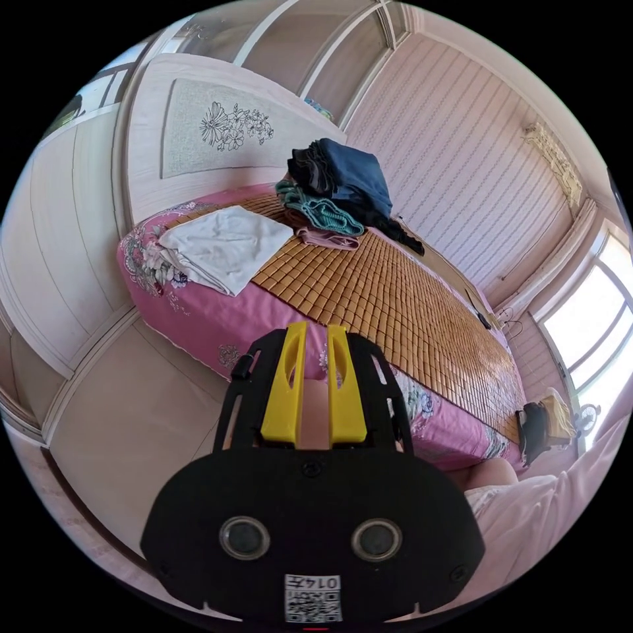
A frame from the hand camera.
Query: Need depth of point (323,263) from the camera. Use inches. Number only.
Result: 24.8
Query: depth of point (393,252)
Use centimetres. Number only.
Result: 102.5
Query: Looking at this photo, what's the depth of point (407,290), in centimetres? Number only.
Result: 79.1
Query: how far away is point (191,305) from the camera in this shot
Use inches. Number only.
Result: 15.8
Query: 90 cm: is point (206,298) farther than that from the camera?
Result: No.
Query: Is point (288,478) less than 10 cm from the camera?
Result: Yes.
